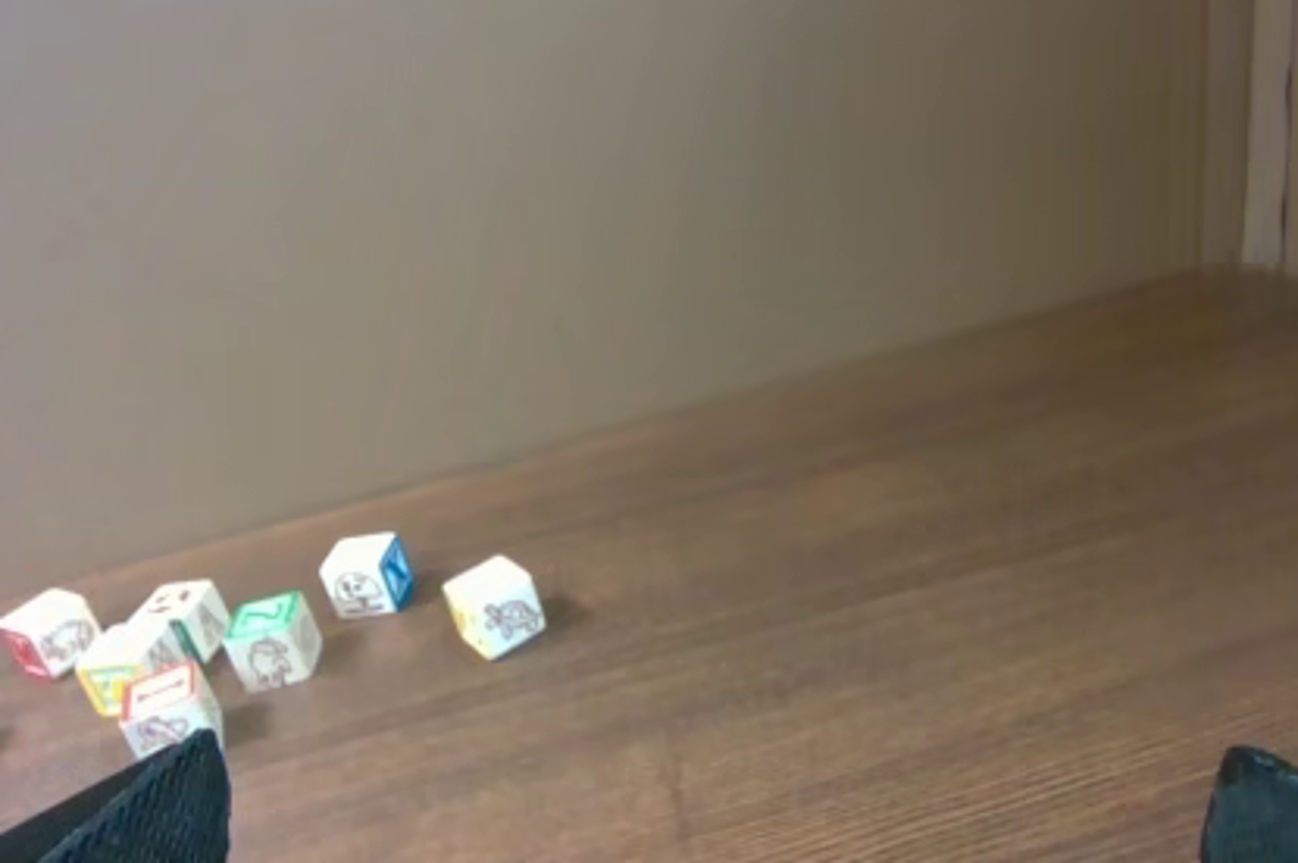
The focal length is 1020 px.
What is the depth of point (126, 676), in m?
0.45
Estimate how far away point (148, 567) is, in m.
0.59
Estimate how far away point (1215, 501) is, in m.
0.45
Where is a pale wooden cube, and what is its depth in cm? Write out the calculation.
Location: (48, 630)
Edge pixels: (31, 599), (71, 666)
Size in the image = √((71 − 31)² + (666 − 599)²) = 78 px
Physical size ≈ 4.0 cm
Distance = focal length × physical size / size in the image = 1020 × 4.0 / 78 = 52.3 cm
